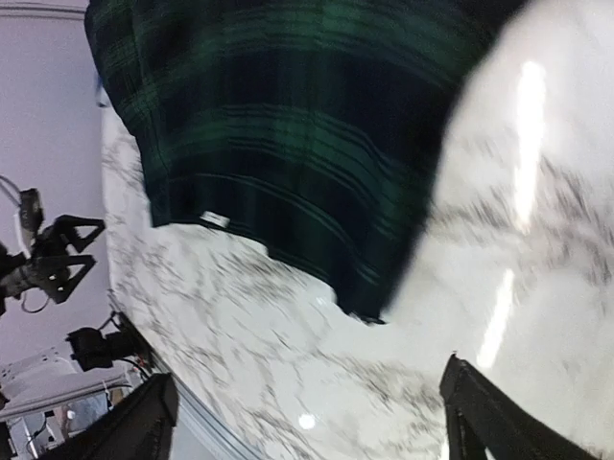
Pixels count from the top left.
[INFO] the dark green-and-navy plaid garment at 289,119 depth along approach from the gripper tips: 17.5 centimetres
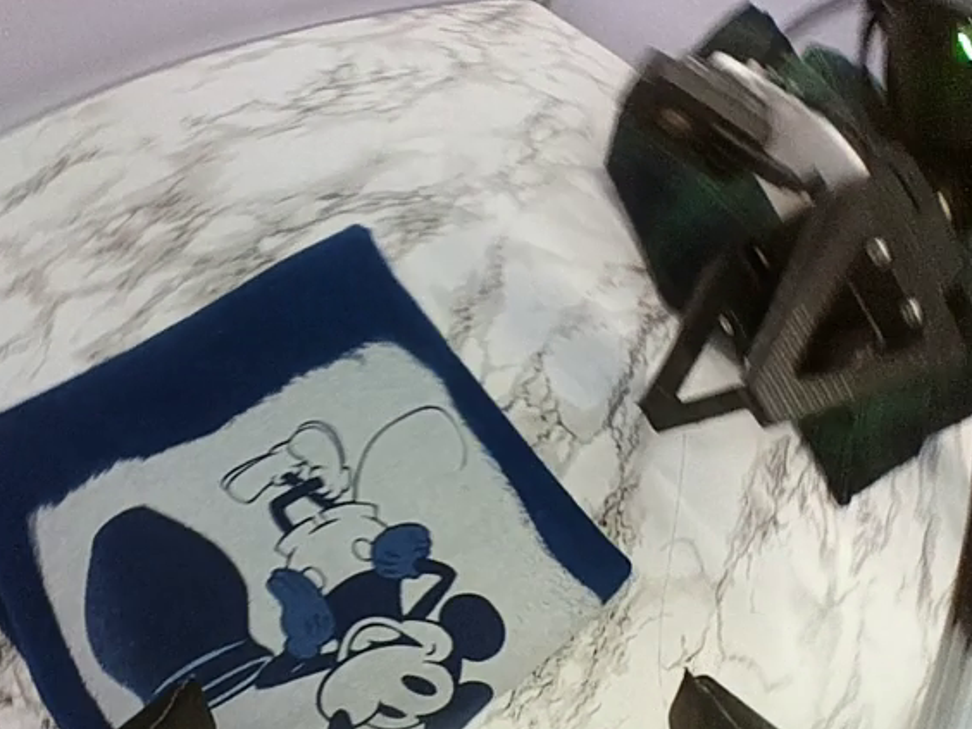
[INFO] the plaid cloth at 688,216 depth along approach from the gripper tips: 29.3 centimetres
